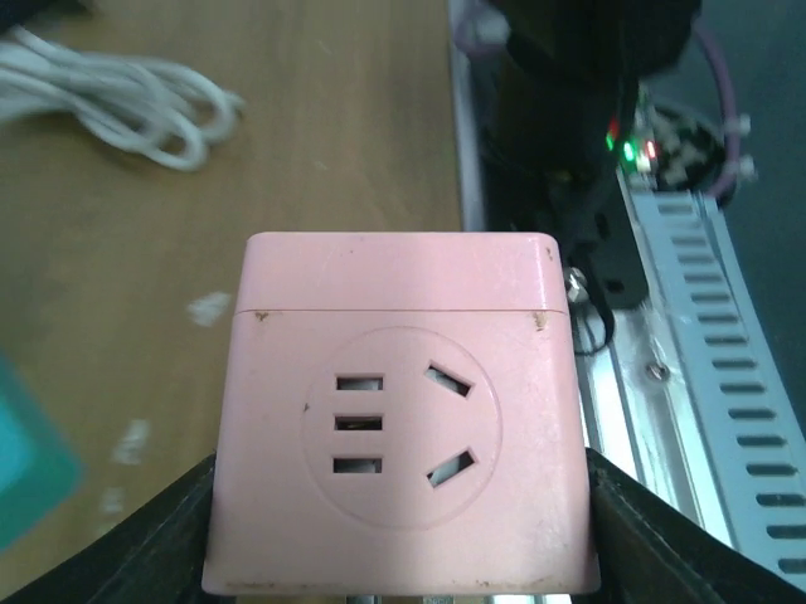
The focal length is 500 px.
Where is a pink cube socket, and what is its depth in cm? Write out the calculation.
Location: (401, 447)
Edge pixels: (223, 413), (578, 413)
Size in the image = 578 − 223 = 355 px
True size ≈ 5.7 cm
Depth = focal length × true size / size in the image = 500 × 5.7 / 355 = 8.0 cm
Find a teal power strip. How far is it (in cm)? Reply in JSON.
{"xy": [40, 472], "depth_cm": 17.4}
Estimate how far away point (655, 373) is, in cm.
20.9
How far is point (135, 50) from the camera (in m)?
0.34
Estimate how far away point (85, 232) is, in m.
0.26
